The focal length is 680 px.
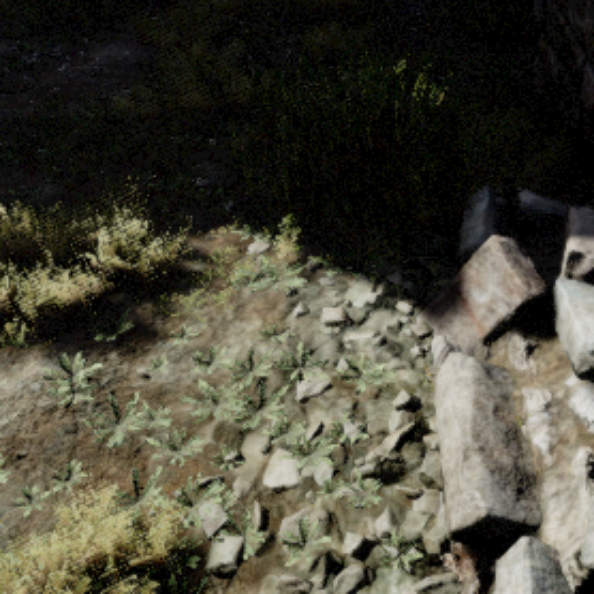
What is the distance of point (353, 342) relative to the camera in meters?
3.17

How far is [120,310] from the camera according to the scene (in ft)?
11.6

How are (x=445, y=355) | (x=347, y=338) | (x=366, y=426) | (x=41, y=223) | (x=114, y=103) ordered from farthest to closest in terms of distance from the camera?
(x=114, y=103) → (x=41, y=223) → (x=347, y=338) → (x=445, y=355) → (x=366, y=426)

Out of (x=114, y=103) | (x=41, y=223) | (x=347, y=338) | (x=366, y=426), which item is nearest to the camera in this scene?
(x=366, y=426)

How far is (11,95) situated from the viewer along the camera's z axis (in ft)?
19.5

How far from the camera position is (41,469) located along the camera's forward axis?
282 centimetres

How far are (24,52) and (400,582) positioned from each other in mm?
5968

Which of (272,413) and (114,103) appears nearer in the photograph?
(272,413)

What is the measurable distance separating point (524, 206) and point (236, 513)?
2094 mm

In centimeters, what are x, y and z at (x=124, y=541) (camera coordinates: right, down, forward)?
(-52, 76, 240)

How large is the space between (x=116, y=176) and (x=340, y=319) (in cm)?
221

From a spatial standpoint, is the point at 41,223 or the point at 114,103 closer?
the point at 41,223

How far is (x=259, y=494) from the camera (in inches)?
103

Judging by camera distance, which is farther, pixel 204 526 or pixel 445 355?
pixel 445 355

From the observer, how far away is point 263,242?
3.88 meters

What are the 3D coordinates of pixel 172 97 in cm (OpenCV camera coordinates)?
(-97, -162, 552)

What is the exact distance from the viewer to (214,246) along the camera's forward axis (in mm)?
3920

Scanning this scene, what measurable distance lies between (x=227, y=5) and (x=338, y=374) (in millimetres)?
5789

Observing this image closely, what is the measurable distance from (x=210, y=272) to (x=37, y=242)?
1036 mm

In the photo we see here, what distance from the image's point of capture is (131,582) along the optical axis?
2.41 metres

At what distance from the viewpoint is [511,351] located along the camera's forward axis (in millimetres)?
2755

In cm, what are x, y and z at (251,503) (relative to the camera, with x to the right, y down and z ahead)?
(-14, 72, 258)

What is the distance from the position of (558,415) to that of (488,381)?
31 centimetres
